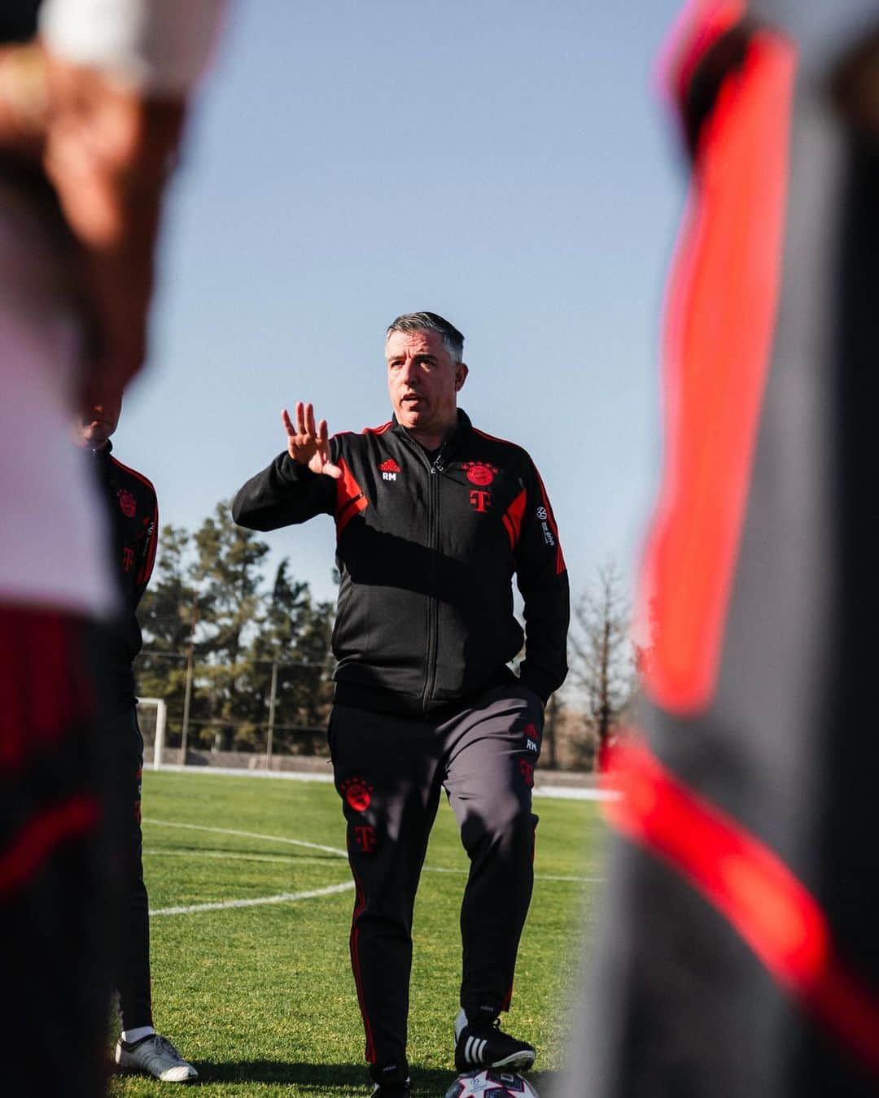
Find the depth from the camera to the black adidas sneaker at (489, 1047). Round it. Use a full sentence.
Seen from the camera, the black adidas sneaker at (489, 1047) lies at a depth of 4.7 metres.

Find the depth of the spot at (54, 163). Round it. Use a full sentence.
Seen from the camera, the spot at (54, 163) lies at a depth of 2.7 metres.

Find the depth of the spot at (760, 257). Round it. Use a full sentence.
Seen from the camera, the spot at (760, 257) lies at a depth of 2.6 metres.

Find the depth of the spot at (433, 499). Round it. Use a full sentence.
Seen from the camera, the spot at (433, 499) lies at a depth of 5.2 metres.

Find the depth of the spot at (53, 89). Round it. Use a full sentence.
Seen from the camera, the spot at (53, 89) lies at a depth of 2.6 metres.

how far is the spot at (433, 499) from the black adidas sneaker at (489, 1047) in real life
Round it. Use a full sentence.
The distance from the black adidas sneaker at (489, 1047) to the spot at (433, 499) is 1.3 metres.

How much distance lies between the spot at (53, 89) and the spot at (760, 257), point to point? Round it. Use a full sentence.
The direct distance between the spot at (53, 89) and the spot at (760, 257) works out to 0.9 metres.

